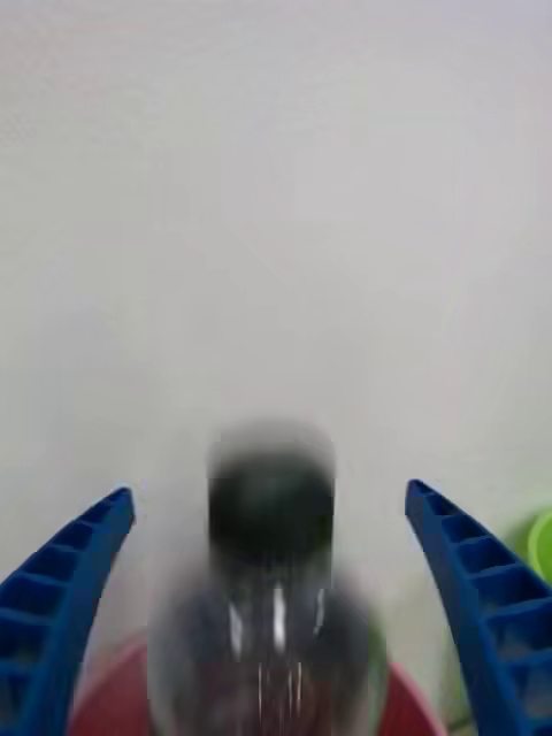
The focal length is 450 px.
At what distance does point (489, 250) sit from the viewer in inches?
8.61

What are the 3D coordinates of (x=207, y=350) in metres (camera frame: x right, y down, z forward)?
(-0.029, -0.009, 0.196)

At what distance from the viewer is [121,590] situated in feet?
0.72

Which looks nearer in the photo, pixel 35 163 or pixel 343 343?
pixel 35 163

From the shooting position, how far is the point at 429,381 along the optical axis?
0.765 ft

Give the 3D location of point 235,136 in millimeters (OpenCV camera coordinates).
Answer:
(-15, -91, 175)

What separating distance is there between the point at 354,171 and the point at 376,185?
0.01m

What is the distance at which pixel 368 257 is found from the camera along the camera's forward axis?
0.20 meters

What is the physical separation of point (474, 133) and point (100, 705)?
308 millimetres

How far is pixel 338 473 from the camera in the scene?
0.24 meters

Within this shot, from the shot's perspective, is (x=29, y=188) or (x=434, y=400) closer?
(x=29, y=188)

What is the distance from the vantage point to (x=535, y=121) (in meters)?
0.21

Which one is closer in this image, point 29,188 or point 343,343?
point 29,188

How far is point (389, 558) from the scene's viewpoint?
27.7 centimetres

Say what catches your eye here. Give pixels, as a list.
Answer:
- bottle (275, 587)

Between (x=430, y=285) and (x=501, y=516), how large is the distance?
0.18m

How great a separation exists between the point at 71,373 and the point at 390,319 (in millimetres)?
144

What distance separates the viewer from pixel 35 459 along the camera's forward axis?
0.622 ft
